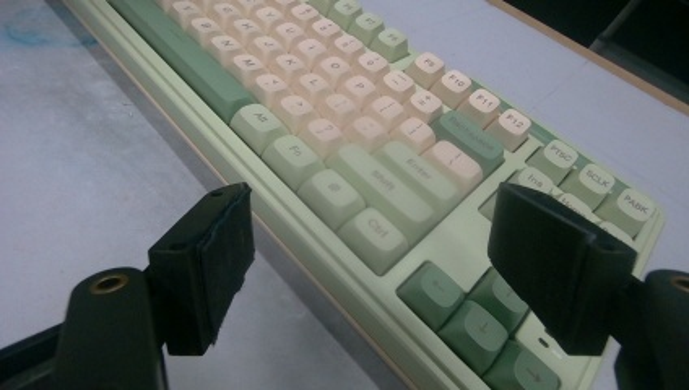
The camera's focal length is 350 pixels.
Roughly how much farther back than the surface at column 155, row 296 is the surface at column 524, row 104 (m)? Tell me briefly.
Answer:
It's 0.204 m farther away.
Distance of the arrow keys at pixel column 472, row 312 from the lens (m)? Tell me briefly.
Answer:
Maybe 0.117 m.
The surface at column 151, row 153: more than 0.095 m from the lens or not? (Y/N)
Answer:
Y
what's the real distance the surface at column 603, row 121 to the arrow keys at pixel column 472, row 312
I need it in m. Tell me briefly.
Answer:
Roughly 0.256 m.
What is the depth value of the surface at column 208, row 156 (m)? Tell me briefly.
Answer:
I'd estimate 0.159 m.
